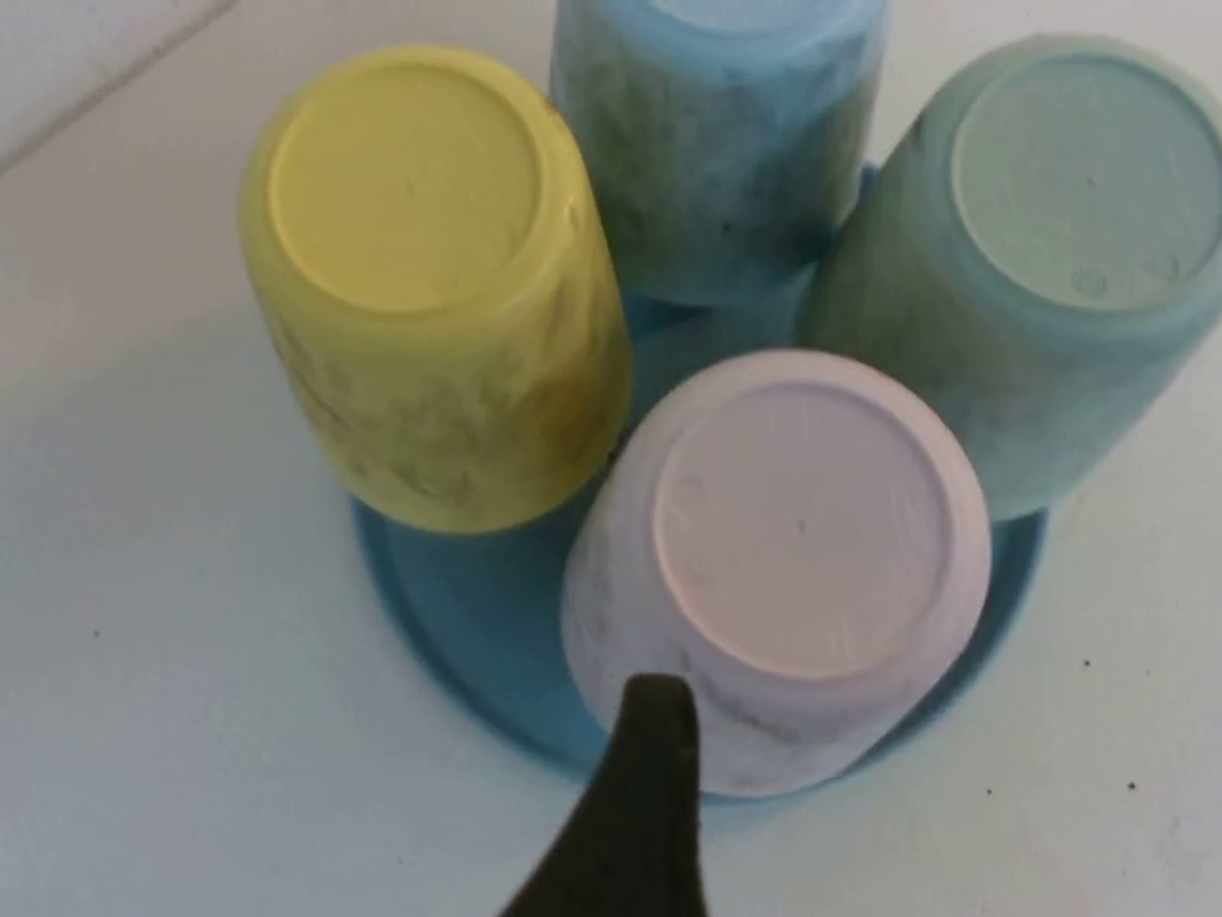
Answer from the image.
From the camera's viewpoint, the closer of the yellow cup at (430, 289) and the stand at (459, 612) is the yellow cup.
